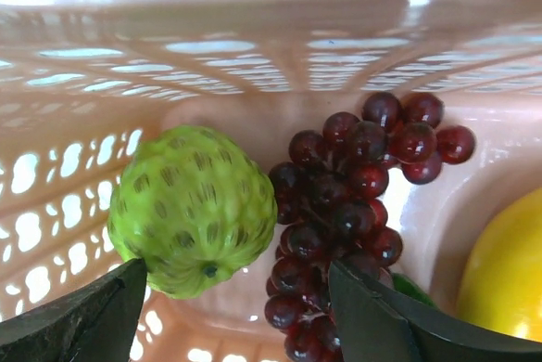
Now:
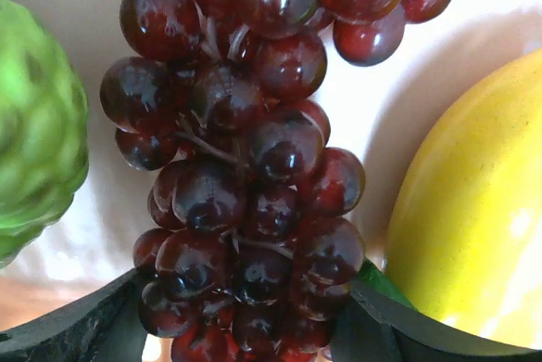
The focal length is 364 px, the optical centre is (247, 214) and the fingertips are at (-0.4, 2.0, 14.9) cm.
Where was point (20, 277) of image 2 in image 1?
[198, 309]
